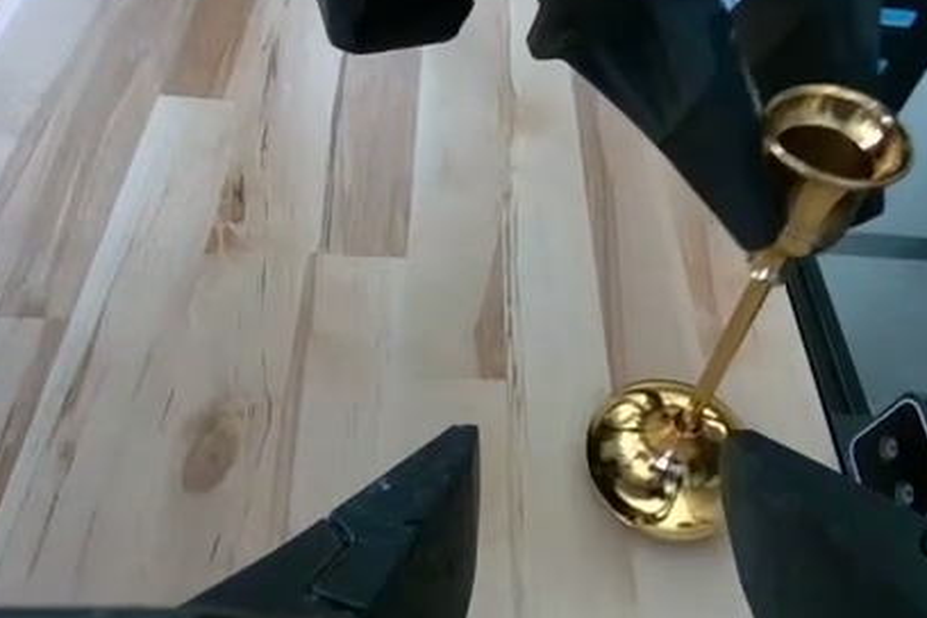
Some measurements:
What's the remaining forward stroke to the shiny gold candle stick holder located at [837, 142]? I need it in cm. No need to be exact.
8
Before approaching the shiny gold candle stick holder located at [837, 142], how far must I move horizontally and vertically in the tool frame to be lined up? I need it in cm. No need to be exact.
right 6, up 4
